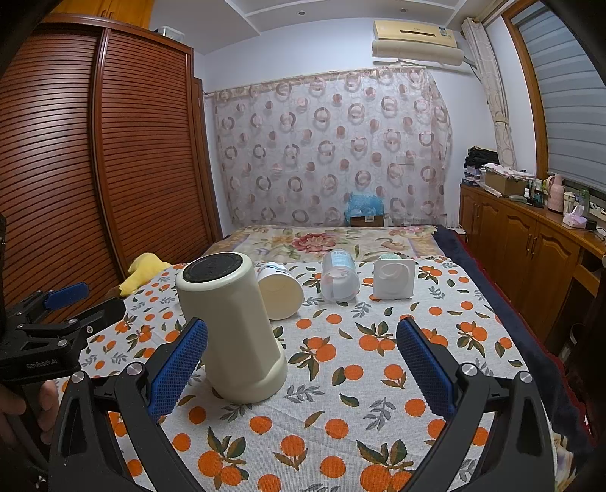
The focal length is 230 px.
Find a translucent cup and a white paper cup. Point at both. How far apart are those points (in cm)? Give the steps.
Translucent cup: at (338, 276), depth ≈ 33.8 cm
White paper cup: at (280, 295), depth ≈ 31.3 cm
Difference in the image plane ≈ 8.7 cm
Depth difference = 33.8 − 31.3 = 2.5 cm
Straight-line distance = √(difference in the image plane² + depth difference²) = √(8.7² + 2.5²) = 9.1 cm
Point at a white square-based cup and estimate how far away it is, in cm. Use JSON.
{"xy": [394, 278], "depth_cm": 32.7}
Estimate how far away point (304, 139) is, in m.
2.014
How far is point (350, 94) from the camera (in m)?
1.749
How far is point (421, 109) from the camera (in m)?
1.630
